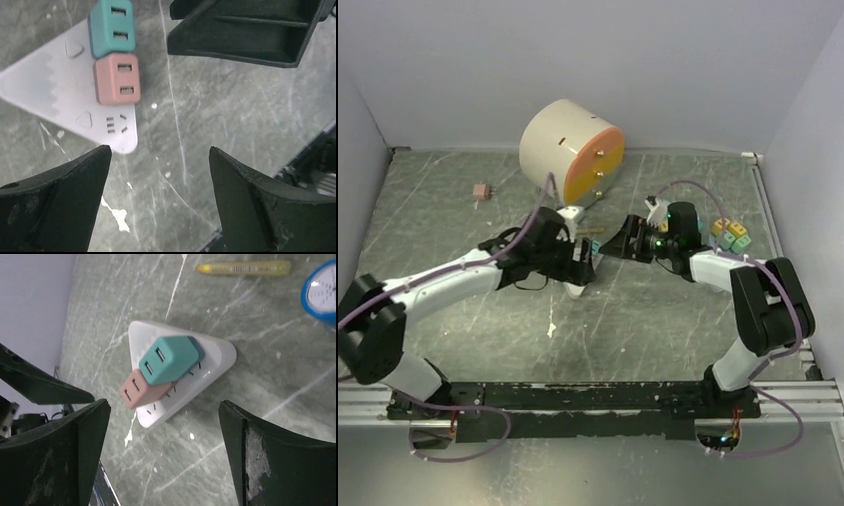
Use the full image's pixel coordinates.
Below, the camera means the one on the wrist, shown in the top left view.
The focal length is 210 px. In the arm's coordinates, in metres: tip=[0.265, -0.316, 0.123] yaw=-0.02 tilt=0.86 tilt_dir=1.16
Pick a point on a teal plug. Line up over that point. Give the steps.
Teal plug: at (111, 25)
Going straight down, the gripper lands at: (139, 138)
Offset right in the image ≈ -0.035 m
Offset up in the image ≈ 0.095 m
Image right, in the arm's axes = (cos(yaw), sin(yaw)) = (cos(-0.02), sin(-0.02)) = (1.000, -0.020)
Image up, in the arm's axes = (-sin(yaw), cos(yaw)) = (0.020, 1.000)
Move = offset right * image right + offset up * image up = -0.035 * (1.000, -0.020) + 0.095 * (0.020, 1.000) = (-0.033, 0.096) m
Target = tip + move = (0.265, -0.316) + (-0.033, 0.096) = (0.232, -0.220) m
Distance to move = sqrt((-0.033)^2 + 0.096^2) = 0.102 m
Lined up before moving (within 0.02 m)? 0.102 >= 0.02, so no
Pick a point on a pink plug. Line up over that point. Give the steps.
Pink plug: at (117, 78)
Going straight down, the gripper lands at: (139, 138)
Offset right in the image ≈ -0.031 m
Offset up in the image ≈ 0.055 m
Image right, in the arm's axes = (cos(yaw), sin(yaw)) = (cos(-0.02), sin(-0.02)) = (1.000, -0.020)
Image up, in the arm's axes = (-sin(yaw), cos(yaw)) = (0.020, 1.000)
Move = offset right * image right + offset up * image up = -0.031 * (1.000, -0.020) + 0.055 * (0.020, 1.000) = (-0.030, 0.056) m
Target = tip + move = (0.265, -0.316) + (-0.030, 0.056) = (0.235, -0.260) m
Distance to move = sqrt((-0.030)^2 + 0.056^2) = 0.064 m
Lined up before moving (within 0.02 m)? 0.064 >= 0.02, so no
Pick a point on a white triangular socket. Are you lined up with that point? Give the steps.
White triangular socket: at (58, 89)
Going straight down, the gripper lands at: (139, 138)
Offset right in the image ≈ -0.077 m
Offset up in the image ≈ 0.049 m
Image right, in the arm's axes = (cos(yaw), sin(yaw)) = (cos(-0.02), sin(-0.02)) = (1.000, -0.020)
Image up, in the arm's axes = (-sin(yaw), cos(yaw)) = (0.020, 1.000)
Move = offset right * image right + offset up * image up = -0.077 * (1.000, -0.020) + 0.049 * (0.020, 1.000) = (-0.076, 0.051) m
Target = tip + move = (0.265, -0.316) + (-0.076, 0.051) = (0.189, -0.265) m
Distance to move = sqrt((-0.076)^2 + 0.051^2) = 0.092 m
Lined up (within 0.02 m)? 0.092 >= 0.02, so no
